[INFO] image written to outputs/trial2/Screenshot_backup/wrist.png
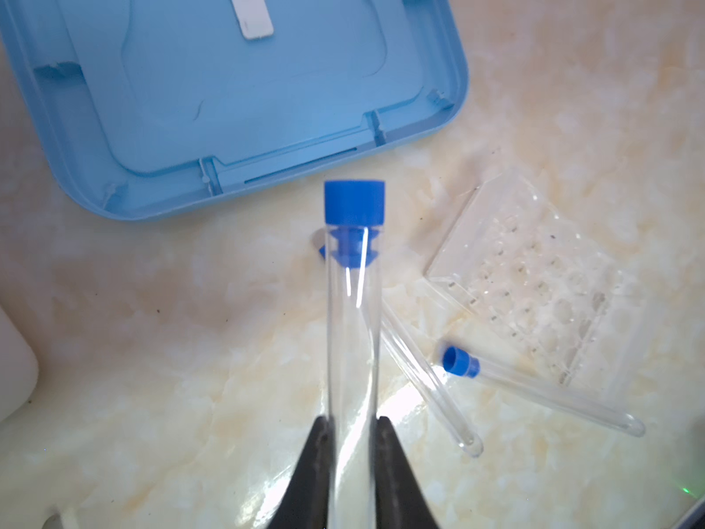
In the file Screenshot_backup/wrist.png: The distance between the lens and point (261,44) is 7in.
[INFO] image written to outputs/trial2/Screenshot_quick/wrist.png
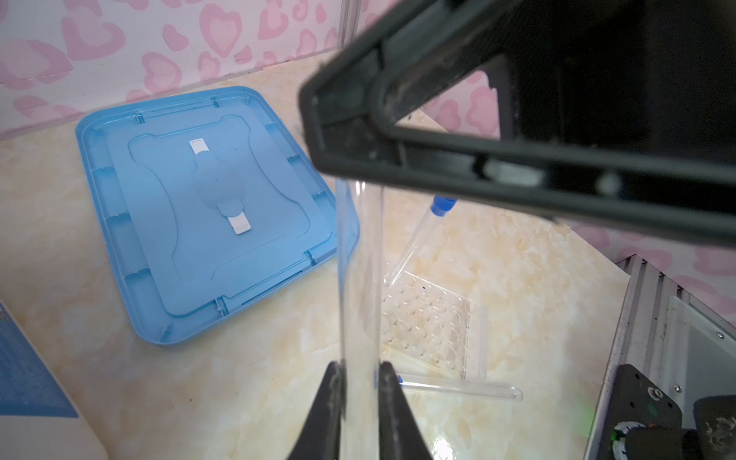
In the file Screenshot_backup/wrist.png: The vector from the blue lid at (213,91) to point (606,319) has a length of 12in.
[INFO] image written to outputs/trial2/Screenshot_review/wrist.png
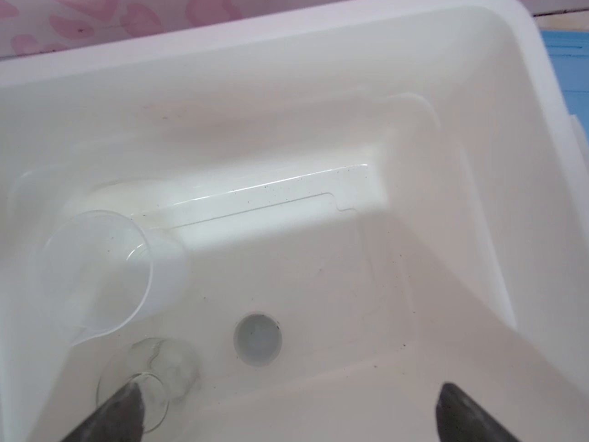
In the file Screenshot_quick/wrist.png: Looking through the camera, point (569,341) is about 13in away.
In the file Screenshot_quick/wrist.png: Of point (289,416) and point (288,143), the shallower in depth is point (289,416).
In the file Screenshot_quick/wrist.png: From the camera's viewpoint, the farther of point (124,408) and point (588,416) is point (588,416).
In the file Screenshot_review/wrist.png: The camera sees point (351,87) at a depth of 8in.
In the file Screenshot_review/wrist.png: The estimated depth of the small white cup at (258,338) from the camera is 11in.
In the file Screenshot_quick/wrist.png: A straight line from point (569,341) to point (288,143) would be 19in long.
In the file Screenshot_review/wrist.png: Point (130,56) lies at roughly 6in from the camera.
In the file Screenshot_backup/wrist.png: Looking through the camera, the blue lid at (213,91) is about 7in away.
